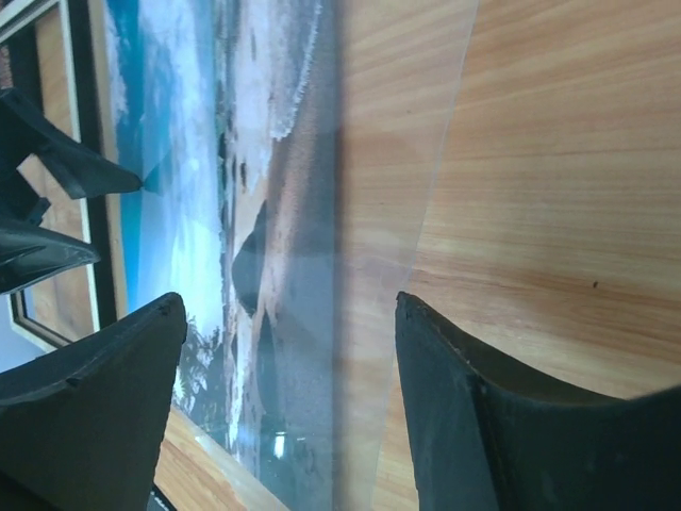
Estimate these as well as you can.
- How far does the camera sit from pixel <259, 425>? Answer in a sentence.
- The range from the camera to pixel <259, 425> is 279 mm.
- Pixel <329, 169> vs pixel <194, 284>: is the first one farther from the camera? Answer yes or no.
- No.
- ok so pixel <599, 377> and pixel <364, 297>, which one is further away from the camera in this shot
Answer in a sentence.
- For pixel <599, 377> versus pixel <364, 297>, the deeper object is pixel <364, 297>.
- Can you tell how far pixel <371, 29> is from the camera? Answer in a sentence.
- The distance from the camera to pixel <371, 29> is 184 mm.
- What is the direct line distance between pixel <310, 110> and pixel <599, 377>? Answer in a sentence.
- The Euclidean distance from pixel <310, 110> to pixel <599, 377> measures 154 mm.
- In three-dimensional space, how far apart are pixel <371, 29> and pixel <259, 425>? Answer in a sentence.
- Pixel <371, 29> and pixel <259, 425> are 226 mm apart.
- Can you tell how far pixel <310, 110> is from the camera? Answer in a sentence.
- Pixel <310, 110> appears at a camera distance of 211 mm.
- How far apart are pixel <329, 169> and pixel <364, 297> in real space, point to point? Answer in a sentence.
- The real-world distance between pixel <329, 169> and pixel <364, 297> is approximately 59 mm.
